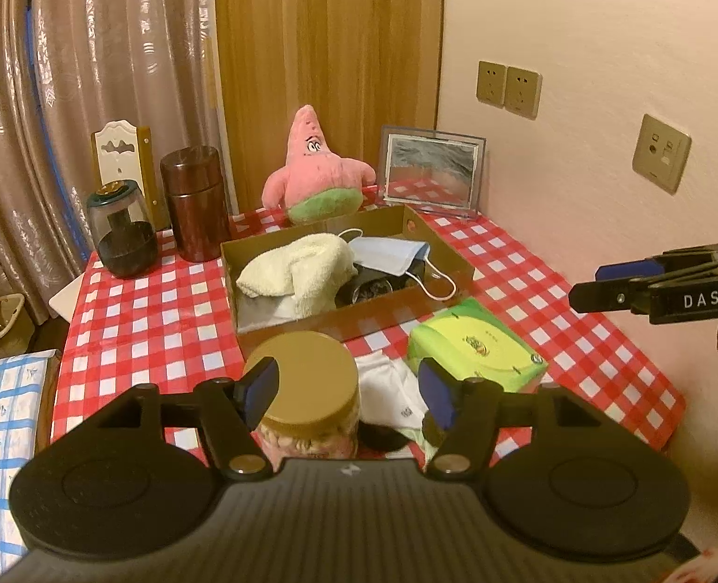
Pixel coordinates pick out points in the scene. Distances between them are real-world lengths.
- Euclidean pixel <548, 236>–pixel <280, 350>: 54.1 centimeters.
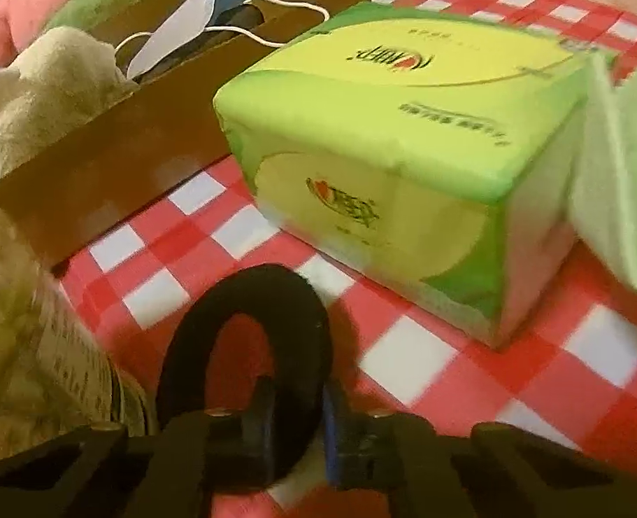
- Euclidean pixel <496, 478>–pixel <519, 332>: 11.7 centimeters.
